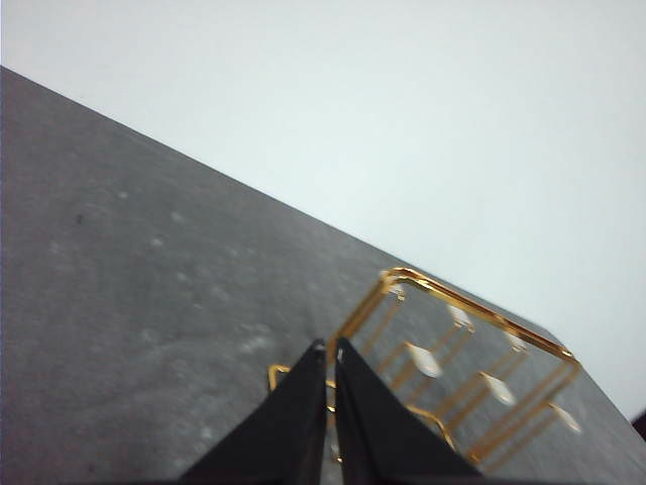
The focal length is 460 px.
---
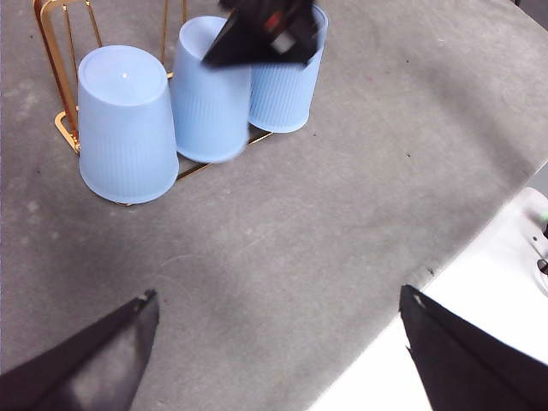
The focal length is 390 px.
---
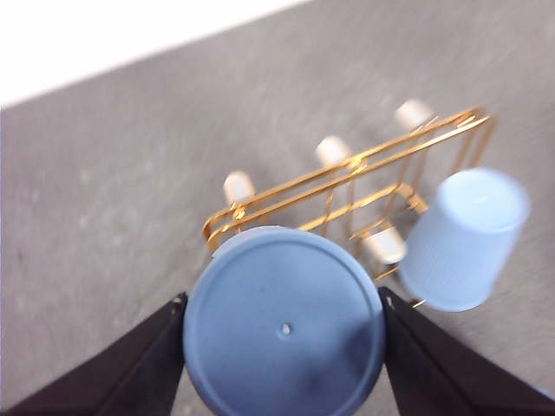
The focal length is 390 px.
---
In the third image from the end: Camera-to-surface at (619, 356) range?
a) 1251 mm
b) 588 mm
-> a
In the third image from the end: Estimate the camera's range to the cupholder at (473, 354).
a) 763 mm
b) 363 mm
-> a
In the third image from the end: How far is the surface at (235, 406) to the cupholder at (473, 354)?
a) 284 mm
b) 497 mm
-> b
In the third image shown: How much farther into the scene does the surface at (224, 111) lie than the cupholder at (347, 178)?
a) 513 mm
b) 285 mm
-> b
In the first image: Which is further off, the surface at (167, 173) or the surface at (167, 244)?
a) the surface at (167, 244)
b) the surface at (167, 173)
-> b
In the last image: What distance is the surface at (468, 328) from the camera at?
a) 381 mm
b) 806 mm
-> a
